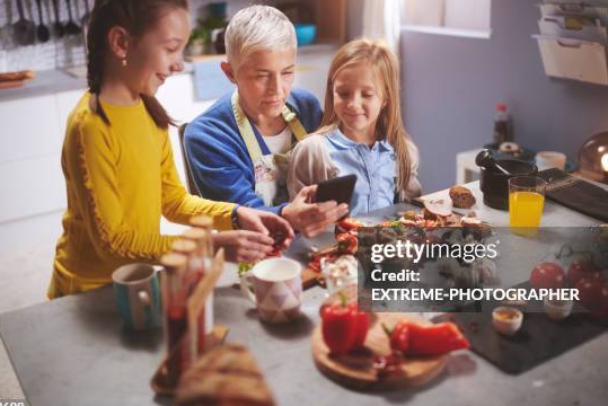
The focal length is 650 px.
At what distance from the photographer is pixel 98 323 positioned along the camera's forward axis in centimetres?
128

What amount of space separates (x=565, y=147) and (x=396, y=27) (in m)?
1.29

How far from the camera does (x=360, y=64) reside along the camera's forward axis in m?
1.78

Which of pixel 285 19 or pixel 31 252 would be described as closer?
pixel 285 19

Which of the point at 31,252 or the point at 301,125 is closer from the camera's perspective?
the point at 301,125

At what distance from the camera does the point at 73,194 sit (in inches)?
54.1

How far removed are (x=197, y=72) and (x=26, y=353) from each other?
273 cm

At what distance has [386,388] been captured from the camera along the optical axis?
3.49 ft

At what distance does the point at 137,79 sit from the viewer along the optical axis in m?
1.33

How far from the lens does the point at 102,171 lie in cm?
128

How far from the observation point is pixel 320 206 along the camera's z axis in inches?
58.3

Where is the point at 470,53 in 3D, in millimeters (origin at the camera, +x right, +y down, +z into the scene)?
(886, -794, 3445)

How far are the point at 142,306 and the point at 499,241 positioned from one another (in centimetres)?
87

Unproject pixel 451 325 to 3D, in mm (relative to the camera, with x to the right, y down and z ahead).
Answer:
(256, 212, 1133)

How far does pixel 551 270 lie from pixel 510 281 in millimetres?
125

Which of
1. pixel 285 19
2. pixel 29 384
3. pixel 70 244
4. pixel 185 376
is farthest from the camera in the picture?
pixel 285 19

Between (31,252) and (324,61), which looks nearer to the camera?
(31,252)

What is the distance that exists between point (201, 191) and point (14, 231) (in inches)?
85.6

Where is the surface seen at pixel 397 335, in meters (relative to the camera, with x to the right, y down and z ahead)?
(0.16, 0.23, 1.12)

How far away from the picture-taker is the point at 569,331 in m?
1.20

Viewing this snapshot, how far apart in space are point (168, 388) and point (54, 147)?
9.05 feet

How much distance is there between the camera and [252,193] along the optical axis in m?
1.81

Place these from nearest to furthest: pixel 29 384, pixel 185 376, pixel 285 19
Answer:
1. pixel 185 376
2. pixel 29 384
3. pixel 285 19
